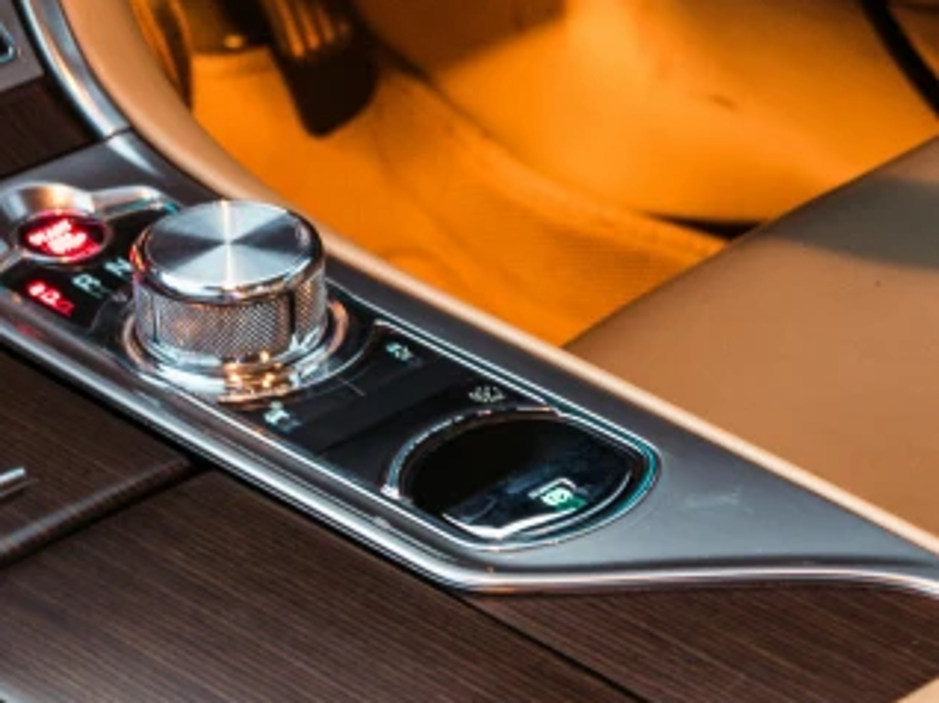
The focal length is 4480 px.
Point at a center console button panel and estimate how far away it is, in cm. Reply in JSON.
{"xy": [279, 358], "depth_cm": 129.4}
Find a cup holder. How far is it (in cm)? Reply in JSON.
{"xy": [518, 477], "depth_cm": 125.2}
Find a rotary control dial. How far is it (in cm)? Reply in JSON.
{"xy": [231, 299], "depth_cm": 128.4}
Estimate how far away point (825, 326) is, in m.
1.430
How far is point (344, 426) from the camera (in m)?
1.270
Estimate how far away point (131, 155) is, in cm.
140.8
